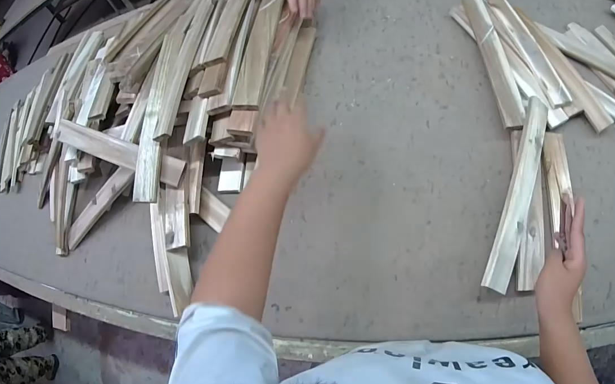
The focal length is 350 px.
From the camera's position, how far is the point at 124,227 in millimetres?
741

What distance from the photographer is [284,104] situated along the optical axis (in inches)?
20.24

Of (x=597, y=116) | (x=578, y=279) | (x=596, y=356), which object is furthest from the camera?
(x=596, y=356)

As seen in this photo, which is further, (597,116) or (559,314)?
(597,116)

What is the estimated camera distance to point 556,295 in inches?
12.83

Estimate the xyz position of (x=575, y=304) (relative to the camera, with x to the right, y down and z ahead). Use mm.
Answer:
(450, 198, 439)

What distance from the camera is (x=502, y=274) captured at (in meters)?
0.46

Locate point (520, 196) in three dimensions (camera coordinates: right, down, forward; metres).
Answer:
(0.345, 0.006, 0.488)

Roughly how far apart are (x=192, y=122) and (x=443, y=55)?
0.54 metres

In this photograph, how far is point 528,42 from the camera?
1.936 ft

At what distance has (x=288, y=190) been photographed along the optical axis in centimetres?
45.5

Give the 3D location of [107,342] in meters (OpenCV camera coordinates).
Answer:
(-1.265, 0.864, 1.696)

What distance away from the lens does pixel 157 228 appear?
64.9 cm

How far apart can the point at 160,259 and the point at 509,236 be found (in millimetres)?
640

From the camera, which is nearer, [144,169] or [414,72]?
[144,169]

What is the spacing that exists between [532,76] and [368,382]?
65.4cm

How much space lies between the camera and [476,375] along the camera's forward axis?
27.1 cm

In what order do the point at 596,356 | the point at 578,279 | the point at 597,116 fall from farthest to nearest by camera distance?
the point at 596,356
the point at 597,116
the point at 578,279

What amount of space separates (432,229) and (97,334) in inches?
84.23

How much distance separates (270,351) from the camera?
334 mm

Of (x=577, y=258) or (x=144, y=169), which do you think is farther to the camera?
(x=144, y=169)

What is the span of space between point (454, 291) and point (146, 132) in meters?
0.65

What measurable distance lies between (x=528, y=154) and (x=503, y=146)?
2.97 inches
